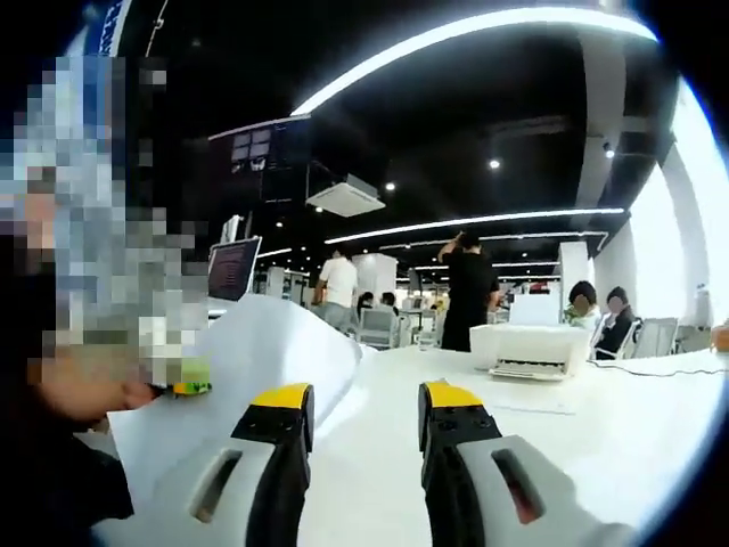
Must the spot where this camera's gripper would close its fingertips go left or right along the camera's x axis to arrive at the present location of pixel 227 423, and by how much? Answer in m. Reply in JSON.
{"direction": "left", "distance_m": 0.129}

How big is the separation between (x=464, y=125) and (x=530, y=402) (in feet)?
9.01

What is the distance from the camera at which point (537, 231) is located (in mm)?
4118

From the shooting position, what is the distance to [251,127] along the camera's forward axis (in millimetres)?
714

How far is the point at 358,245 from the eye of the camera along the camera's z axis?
556.7 cm

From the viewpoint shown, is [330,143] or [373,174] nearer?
[330,143]

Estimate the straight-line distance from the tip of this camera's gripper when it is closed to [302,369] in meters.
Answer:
0.10

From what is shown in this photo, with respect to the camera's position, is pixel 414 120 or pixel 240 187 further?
pixel 414 120

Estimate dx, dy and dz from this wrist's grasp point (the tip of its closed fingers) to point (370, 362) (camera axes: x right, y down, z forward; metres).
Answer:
(0.008, 0.237, 0.663)

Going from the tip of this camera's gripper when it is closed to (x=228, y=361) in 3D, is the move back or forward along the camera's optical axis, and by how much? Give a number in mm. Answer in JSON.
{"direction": "forward", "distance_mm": 91}

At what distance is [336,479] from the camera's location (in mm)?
198

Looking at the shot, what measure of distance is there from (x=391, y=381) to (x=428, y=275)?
5.06 meters

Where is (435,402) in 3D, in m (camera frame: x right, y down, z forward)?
(0.029, 0.051, 0.085)

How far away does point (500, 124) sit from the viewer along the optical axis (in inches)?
77.01

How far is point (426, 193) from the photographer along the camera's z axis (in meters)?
3.67

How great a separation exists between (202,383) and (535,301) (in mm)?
1113

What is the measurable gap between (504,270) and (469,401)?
20.472 ft

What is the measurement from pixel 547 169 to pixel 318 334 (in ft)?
12.09

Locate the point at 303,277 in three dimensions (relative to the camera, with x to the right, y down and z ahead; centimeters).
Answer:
(-137.4, -0.5, 526.4)

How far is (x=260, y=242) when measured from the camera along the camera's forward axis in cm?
72.6

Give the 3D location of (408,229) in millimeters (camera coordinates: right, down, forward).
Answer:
(866, -962, 4698)

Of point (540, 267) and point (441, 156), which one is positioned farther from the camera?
point (540, 267)

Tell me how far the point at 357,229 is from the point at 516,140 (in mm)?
3707

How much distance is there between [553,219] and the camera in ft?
11.74

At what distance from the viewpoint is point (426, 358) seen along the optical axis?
91.1 cm

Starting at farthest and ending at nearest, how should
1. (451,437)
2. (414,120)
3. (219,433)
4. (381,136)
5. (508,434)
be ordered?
(381,136) → (414,120) → (508,434) → (219,433) → (451,437)

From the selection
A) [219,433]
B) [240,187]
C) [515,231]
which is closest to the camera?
[219,433]
